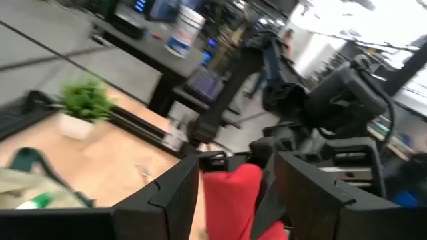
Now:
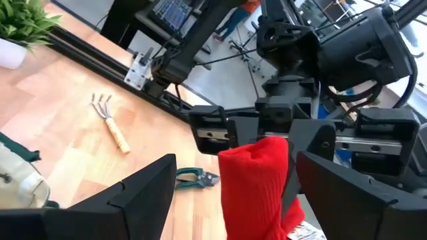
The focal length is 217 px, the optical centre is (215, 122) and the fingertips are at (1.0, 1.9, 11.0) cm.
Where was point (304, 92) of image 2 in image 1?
[293, 133]
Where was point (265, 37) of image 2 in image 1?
[268, 94]
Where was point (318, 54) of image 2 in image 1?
[305, 102]
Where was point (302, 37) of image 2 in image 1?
[291, 91]
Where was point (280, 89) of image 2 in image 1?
[273, 132]
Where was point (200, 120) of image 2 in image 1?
[209, 164]
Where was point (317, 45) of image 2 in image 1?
[305, 95]
